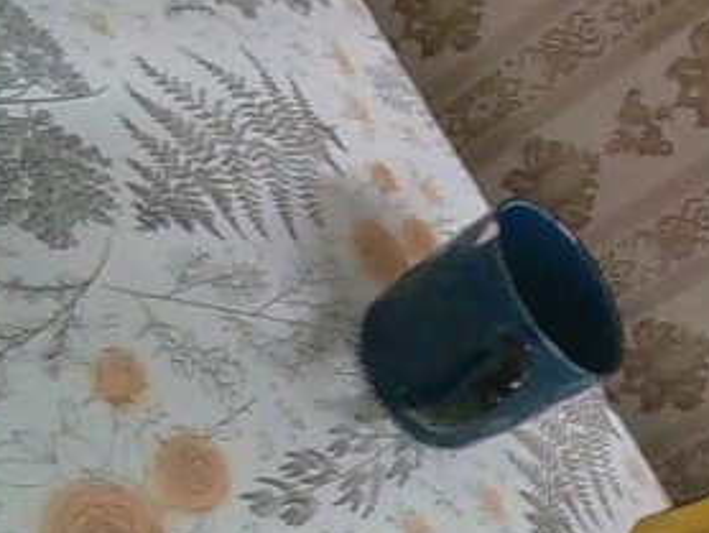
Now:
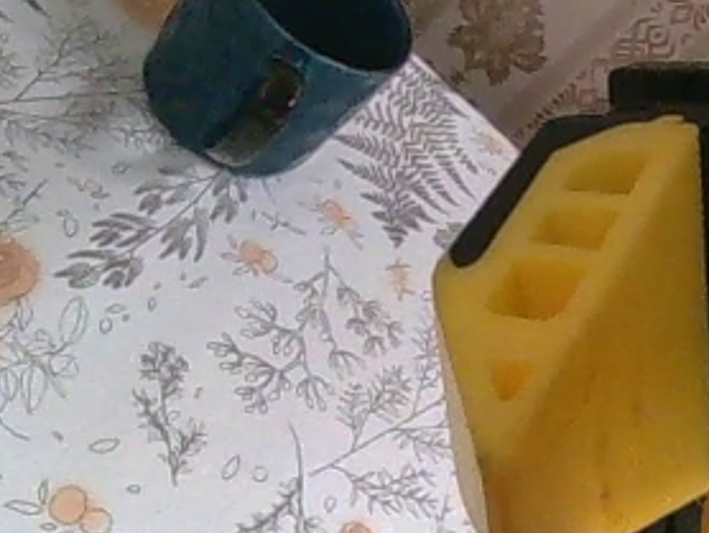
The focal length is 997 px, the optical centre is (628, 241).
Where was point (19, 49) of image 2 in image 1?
[269, 268]
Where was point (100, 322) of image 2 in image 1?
out of view
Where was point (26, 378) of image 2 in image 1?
out of view
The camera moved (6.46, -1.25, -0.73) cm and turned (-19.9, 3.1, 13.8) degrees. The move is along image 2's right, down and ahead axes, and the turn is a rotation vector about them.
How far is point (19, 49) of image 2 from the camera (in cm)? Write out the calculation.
In image 1: (269, 268)
Lens distortion: too large to triangulate
Estimated depth ≈ 39.6 cm
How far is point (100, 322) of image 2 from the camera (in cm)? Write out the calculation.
In image 1: out of view, so can't triangulate
Estimated depth ≈ 35.6 cm
